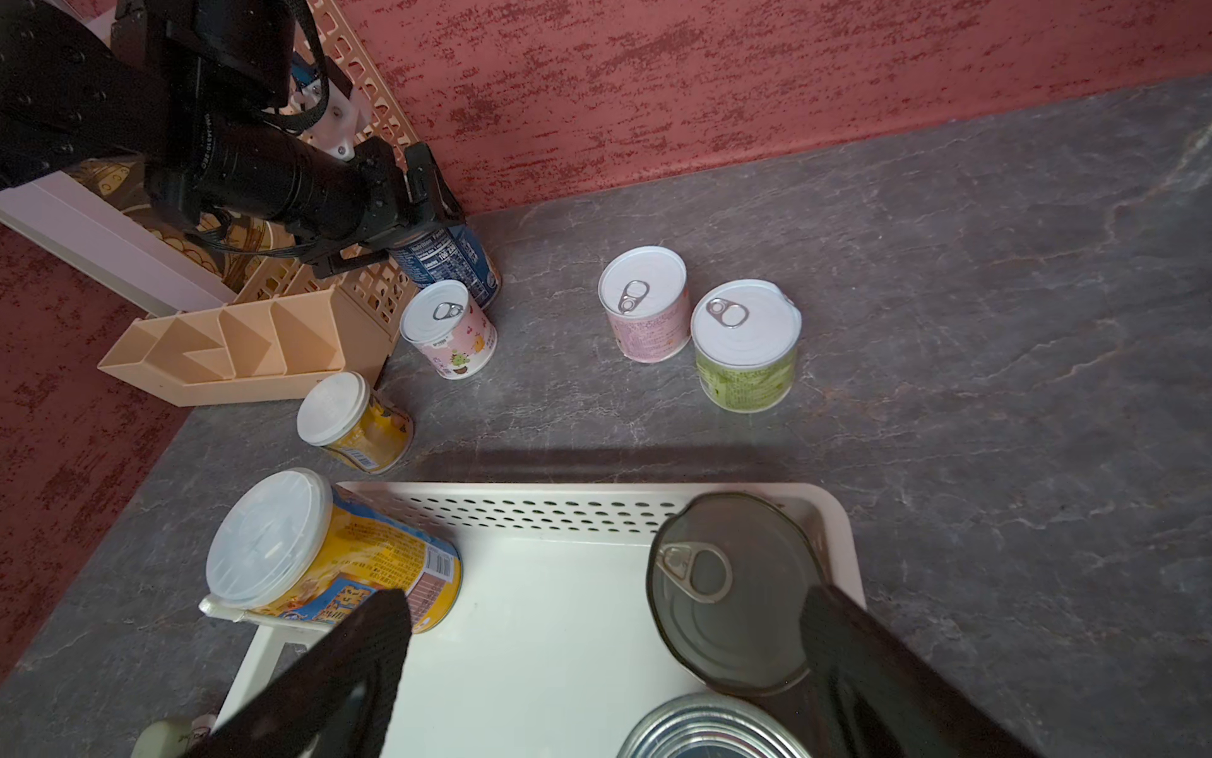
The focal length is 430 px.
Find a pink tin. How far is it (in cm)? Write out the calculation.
Location: (641, 285)
Endpoints: (608, 320), (687, 289)
Apparent size = sqrt((687 - 608)**2 + (320 - 289)**2) = 85 px
True size ~ 6.7 cm
Distance from the camera = focal length * true size / apparent size = 430 * 6.7 / 85 = 33.9 cm
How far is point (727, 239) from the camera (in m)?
0.441
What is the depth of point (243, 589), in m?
0.208
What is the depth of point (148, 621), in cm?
39.7
